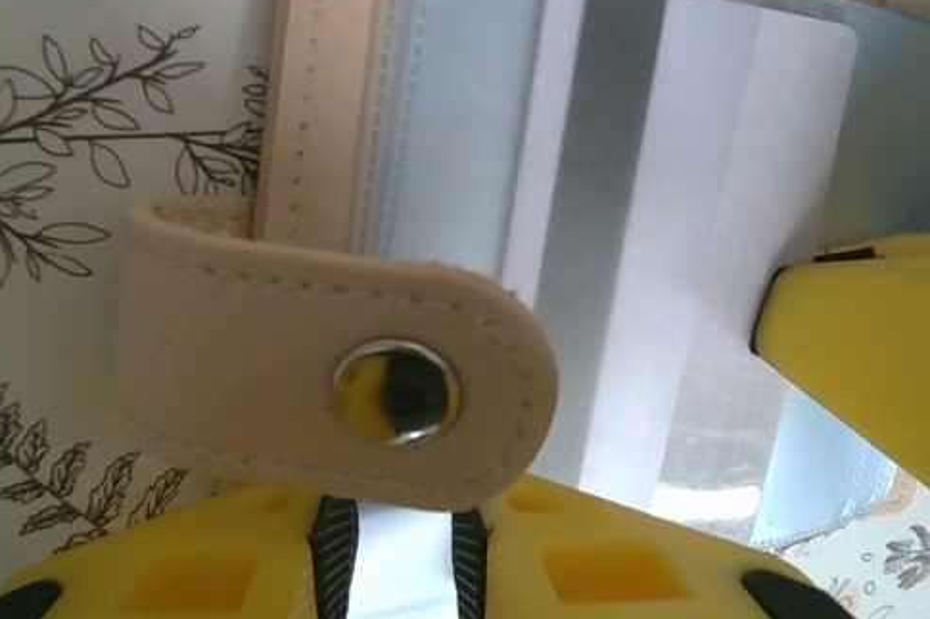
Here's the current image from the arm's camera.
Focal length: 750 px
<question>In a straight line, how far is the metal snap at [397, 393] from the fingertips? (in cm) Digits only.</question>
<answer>4.3</answer>
